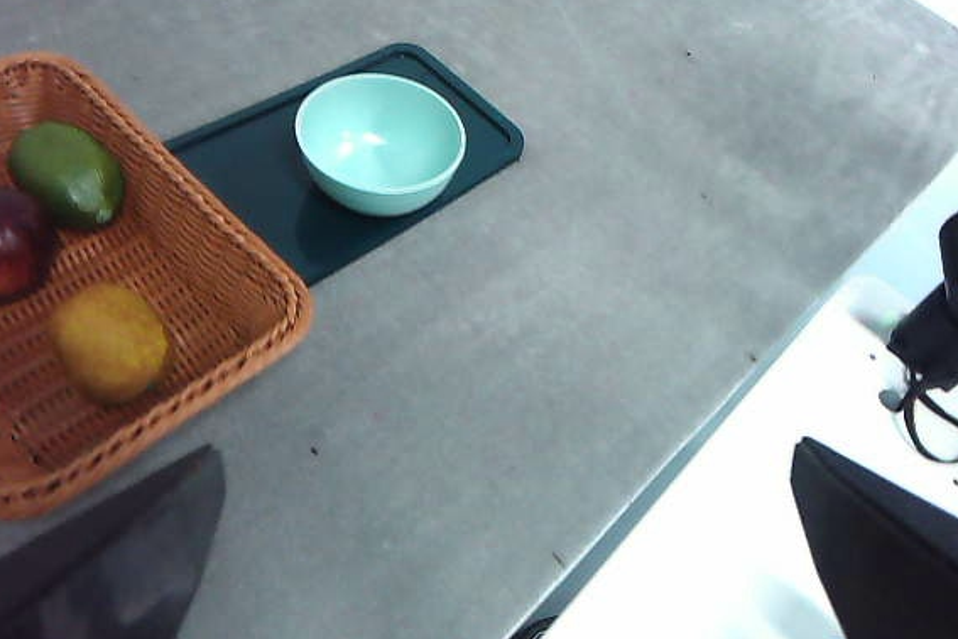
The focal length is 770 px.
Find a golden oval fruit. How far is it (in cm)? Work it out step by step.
Position in the image: (68, 174)
Edges: (25, 130), (112, 217)
Size in the image = √((112 − 25)² + (217 − 130)²) = 123 px
True size ≈ 7.4 cm
Depth = focal length × true size / size in the image = 770 × 7.4 / 123 = 46.3 cm
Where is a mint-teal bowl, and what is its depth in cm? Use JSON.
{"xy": [382, 142], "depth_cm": 60.5}
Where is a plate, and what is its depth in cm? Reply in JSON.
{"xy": [245, 169], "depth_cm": 57.5}
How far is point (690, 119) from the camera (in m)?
0.722
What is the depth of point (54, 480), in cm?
36.7
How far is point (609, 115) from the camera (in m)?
0.700
